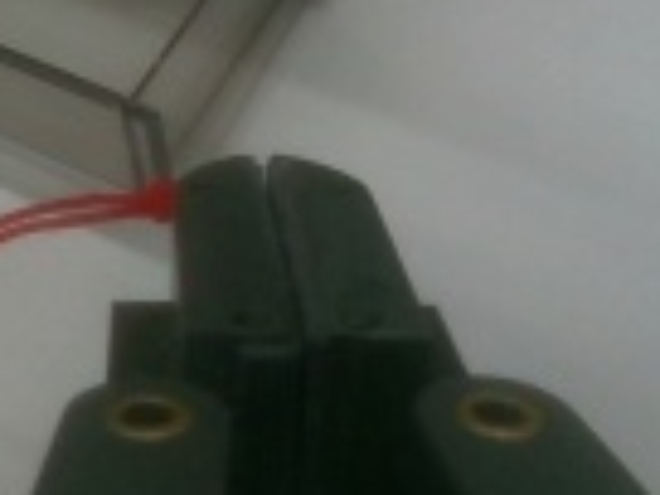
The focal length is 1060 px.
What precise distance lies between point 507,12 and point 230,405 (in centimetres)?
16.7

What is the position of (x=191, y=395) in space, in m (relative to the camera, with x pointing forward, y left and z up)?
(0.074, 0.010, -0.010)

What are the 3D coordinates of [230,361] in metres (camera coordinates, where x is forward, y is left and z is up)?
(0.080, 0.008, -0.008)

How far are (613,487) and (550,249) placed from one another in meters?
0.133

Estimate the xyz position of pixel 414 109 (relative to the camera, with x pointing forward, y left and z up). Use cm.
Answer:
(21.4, -1.6, 2.8)

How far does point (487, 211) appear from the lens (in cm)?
20.2

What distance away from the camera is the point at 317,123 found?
0.692 ft

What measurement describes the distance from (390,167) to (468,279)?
27 mm

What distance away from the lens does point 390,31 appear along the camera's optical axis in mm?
224

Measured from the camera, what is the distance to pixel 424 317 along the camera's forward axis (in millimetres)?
85

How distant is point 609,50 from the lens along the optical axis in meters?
0.225

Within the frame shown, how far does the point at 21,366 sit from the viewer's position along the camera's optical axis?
18.1 centimetres

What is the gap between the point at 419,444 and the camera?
7.3 centimetres

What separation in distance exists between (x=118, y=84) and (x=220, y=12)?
33 millimetres

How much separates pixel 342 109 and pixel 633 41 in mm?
62

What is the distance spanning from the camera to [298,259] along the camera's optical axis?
0.091 metres

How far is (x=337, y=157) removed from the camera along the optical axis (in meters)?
0.207
